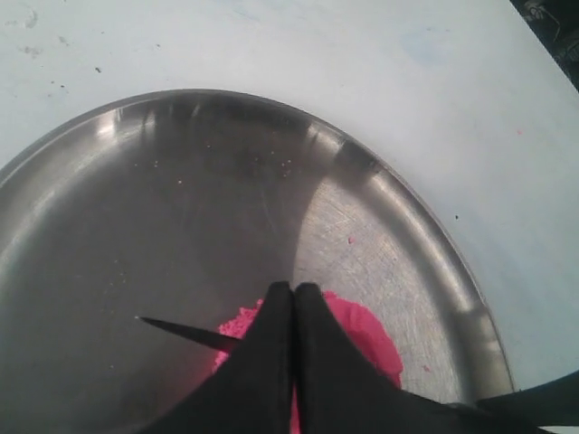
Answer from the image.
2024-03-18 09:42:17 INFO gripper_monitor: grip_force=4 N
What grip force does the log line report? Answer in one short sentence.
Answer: The log line reports a grip force of 4 N.
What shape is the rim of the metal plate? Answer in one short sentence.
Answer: The rim of the plate is round.
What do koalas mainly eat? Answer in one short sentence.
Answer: Koalas mainly eat eucalyptus leaves.
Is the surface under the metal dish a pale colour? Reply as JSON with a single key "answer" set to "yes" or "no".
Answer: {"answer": "yes"}
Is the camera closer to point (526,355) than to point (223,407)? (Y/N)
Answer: N
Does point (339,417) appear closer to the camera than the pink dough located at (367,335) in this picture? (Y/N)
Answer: Y
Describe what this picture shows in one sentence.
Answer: Dark gripper fingers reach over a bright pink lump lying on a round, shiny metal plate on a whitish surface.
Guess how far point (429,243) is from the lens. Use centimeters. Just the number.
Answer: 26.2
